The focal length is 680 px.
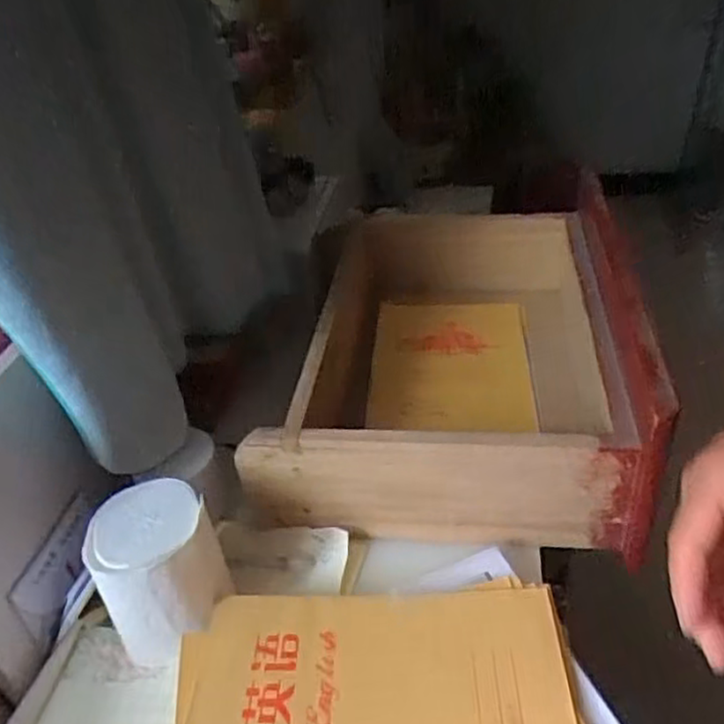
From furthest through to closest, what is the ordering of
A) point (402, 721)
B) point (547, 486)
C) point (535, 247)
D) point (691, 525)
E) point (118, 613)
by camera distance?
point (535, 247), point (547, 486), point (118, 613), point (402, 721), point (691, 525)

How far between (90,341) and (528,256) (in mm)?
571

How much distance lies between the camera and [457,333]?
84.7 centimetres

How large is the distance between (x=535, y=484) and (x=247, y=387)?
0.351 meters

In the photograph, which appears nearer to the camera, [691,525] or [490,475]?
[691,525]

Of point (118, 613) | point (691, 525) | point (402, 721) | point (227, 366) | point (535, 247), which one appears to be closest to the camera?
point (691, 525)

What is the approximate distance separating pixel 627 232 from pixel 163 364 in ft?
1.693

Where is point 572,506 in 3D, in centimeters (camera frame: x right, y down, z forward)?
(17.5, 12.0, 56.6)

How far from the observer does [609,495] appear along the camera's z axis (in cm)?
55.0

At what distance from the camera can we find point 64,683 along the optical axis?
52.4 cm

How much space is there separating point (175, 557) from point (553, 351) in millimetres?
544

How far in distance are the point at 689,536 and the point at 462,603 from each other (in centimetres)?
23.2

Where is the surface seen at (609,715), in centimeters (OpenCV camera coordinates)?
(16.8, 24.0, 46.0)

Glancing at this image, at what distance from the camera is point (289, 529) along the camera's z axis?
0.627 metres

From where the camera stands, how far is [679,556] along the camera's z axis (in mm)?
335

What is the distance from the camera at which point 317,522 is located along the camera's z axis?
61.9cm

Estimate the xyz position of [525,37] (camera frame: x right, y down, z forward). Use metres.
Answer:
(0.134, -0.267, 0.560)

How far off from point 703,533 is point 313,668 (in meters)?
0.289

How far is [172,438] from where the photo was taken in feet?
2.040

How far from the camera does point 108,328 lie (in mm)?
581

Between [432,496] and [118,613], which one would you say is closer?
[118,613]

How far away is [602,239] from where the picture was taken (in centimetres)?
76.3
